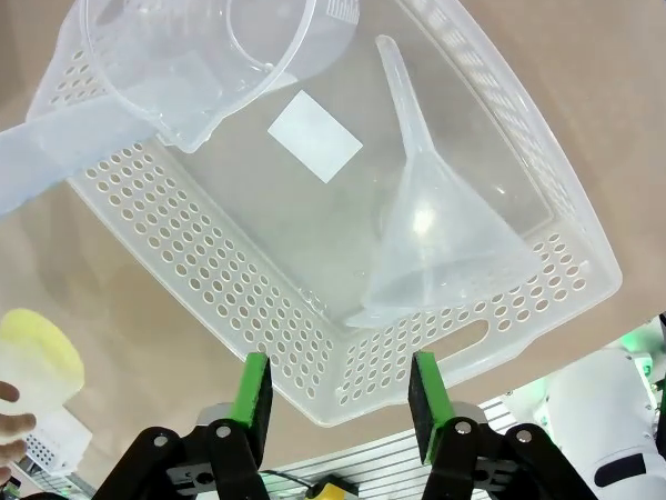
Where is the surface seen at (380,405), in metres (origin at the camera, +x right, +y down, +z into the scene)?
(0.030, 0.097, 0.239)

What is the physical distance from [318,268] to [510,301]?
0.448ft

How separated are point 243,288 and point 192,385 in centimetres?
19.5

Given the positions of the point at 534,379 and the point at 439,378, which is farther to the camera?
the point at 534,379

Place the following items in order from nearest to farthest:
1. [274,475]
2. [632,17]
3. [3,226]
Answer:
[632,17] < [3,226] < [274,475]

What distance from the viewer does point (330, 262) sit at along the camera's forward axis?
0.288 metres

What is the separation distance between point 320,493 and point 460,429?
67.3 cm

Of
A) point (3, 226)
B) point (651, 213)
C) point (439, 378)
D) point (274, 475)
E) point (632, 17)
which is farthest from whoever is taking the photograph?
point (274, 475)

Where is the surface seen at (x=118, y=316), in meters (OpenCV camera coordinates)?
(-0.219, 0.066, 0.368)

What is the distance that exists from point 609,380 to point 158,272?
48.1 cm

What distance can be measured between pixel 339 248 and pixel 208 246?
3.54 inches

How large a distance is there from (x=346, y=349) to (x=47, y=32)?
0.360m

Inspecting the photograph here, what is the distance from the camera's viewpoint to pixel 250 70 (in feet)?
0.760

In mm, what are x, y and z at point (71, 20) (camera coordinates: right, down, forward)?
(-136, -121, 154)

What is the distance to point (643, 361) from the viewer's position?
39.4cm

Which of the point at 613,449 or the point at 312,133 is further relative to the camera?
the point at 613,449

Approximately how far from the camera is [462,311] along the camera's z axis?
0.247 m

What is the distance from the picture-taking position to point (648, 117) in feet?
0.620

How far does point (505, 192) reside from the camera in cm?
23.6

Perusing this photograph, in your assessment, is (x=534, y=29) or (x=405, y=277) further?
(x=405, y=277)

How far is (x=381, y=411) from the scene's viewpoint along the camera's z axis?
0.357m

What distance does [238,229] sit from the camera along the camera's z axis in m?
0.289

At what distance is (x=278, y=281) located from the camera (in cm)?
29.6
